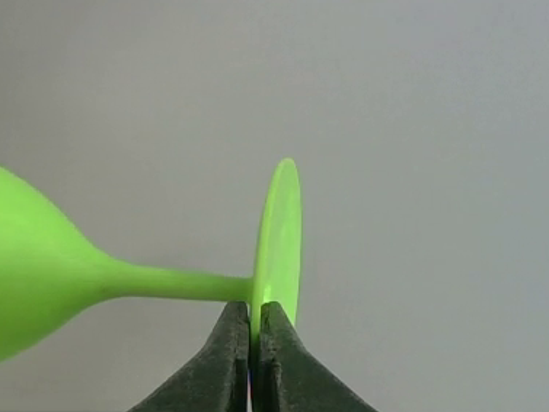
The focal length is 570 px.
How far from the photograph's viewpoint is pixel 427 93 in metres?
0.334

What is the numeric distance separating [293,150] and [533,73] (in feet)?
0.448

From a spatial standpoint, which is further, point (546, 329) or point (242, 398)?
point (546, 329)

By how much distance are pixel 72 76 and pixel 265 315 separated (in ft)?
1.008

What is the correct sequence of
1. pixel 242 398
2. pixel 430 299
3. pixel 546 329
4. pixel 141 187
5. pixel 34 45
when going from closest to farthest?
pixel 242 398, pixel 546 329, pixel 430 299, pixel 141 187, pixel 34 45

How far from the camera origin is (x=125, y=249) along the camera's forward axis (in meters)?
0.362

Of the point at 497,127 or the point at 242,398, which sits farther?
the point at 497,127

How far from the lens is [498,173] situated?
32.4 centimetres

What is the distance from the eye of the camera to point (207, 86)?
345 millimetres

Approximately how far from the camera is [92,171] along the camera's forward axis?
372mm

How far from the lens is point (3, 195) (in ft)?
0.500

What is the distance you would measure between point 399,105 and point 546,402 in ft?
0.602

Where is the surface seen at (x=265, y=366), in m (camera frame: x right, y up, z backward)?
(-0.002, -0.027, -0.096)

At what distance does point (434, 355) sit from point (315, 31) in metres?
0.201

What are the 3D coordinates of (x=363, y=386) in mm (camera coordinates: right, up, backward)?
(54, -110, -343)

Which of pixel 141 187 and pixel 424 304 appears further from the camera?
pixel 141 187

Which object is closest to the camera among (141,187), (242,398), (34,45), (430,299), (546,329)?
(242,398)

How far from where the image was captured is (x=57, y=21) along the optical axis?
0.385m

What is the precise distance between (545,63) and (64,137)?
0.968 feet

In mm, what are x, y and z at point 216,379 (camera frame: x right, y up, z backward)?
(-9, -28, -89)

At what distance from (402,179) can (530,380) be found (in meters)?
0.132

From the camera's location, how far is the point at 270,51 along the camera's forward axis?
1.108 ft

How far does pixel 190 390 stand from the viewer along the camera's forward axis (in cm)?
8.4
